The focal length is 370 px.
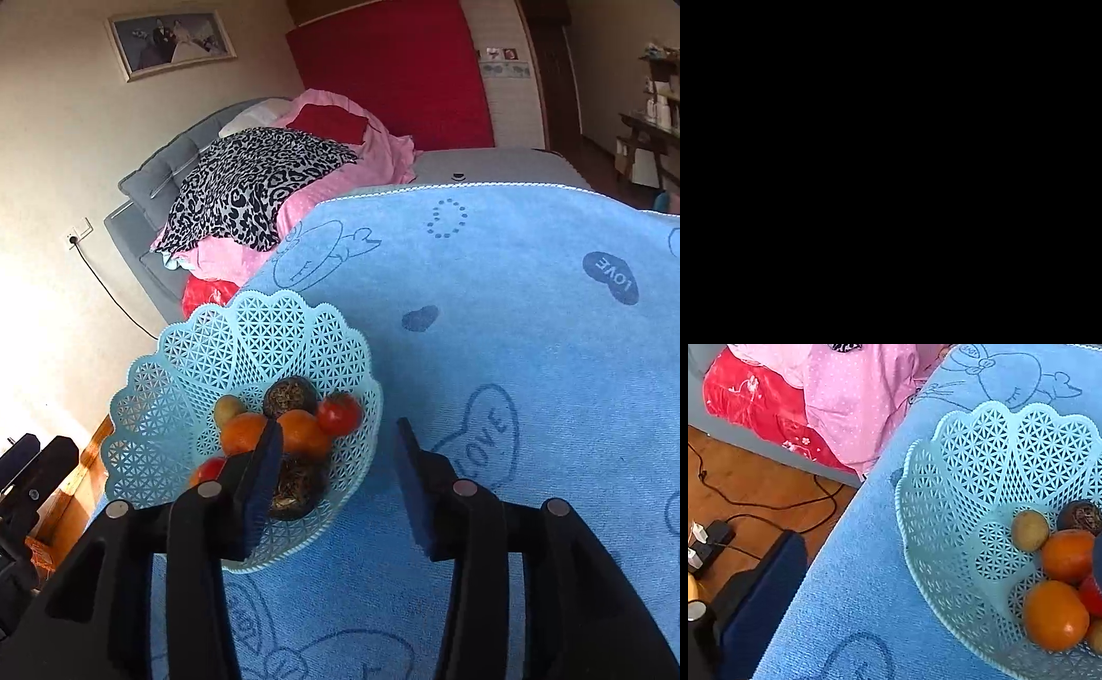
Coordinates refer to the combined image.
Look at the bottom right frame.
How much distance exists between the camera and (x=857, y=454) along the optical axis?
116.3cm

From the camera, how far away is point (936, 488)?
242 millimetres

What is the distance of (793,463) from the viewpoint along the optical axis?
1.376 meters

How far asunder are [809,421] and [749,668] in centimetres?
116.5

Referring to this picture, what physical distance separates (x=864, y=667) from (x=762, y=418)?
1.229 m

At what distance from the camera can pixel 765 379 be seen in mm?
1185

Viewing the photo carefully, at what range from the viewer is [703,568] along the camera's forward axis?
40.77 inches

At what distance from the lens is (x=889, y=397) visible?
3.383ft

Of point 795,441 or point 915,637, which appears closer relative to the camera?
point 915,637

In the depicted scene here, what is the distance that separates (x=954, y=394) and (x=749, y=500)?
1.090 metres

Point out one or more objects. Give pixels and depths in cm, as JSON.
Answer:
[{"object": "small yellow-brown fruit", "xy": [1029, 530], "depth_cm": 23.0}, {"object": "dark round fruit", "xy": [1081, 517], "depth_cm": 24.0}, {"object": "basket", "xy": [951, 472], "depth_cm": 25.2}, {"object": "desk", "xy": [855, 638], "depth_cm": 20.3}]

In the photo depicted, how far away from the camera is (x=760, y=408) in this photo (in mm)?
1231

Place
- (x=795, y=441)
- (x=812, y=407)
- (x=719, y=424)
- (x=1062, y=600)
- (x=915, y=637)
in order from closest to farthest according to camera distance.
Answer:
(x=1062, y=600) → (x=915, y=637) → (x=812, y=407) → (x=795, y=441) → (x=719, y=424)

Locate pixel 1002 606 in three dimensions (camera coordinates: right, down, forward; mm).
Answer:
(66, 63, 221)

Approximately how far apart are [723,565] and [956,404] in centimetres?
98.8

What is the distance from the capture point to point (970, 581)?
231 mm

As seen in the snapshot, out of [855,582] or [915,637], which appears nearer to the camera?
[915,637]

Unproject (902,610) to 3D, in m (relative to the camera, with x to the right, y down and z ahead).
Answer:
(0.004, 0.060, 0.217)
